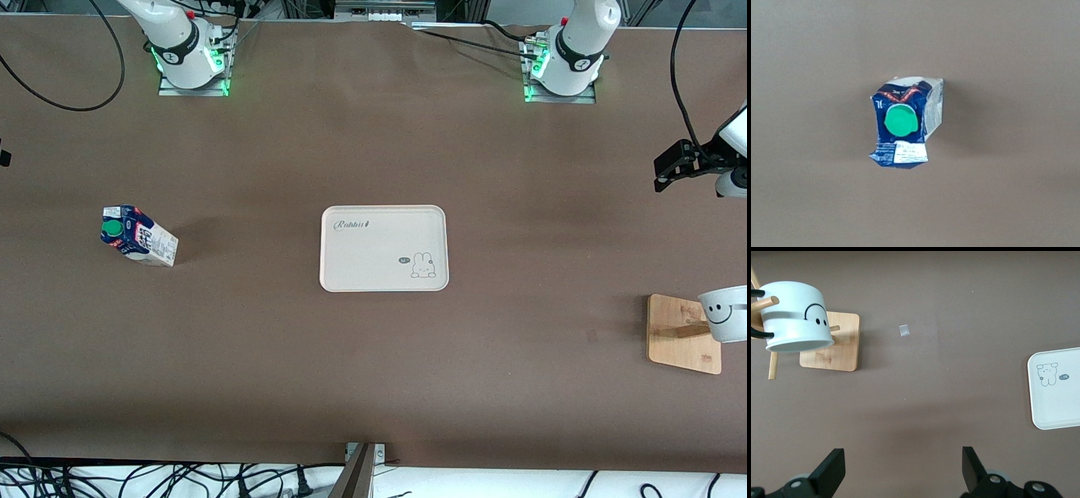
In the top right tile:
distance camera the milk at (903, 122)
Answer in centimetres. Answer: roughly 39.2cm
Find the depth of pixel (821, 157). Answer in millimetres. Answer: roughly 624mm
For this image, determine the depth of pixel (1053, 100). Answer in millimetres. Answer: roughly 553mm
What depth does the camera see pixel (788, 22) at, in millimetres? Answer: roughly 581mm
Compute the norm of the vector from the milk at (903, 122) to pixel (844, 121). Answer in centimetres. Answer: roughly 23.4cm
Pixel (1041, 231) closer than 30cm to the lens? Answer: no
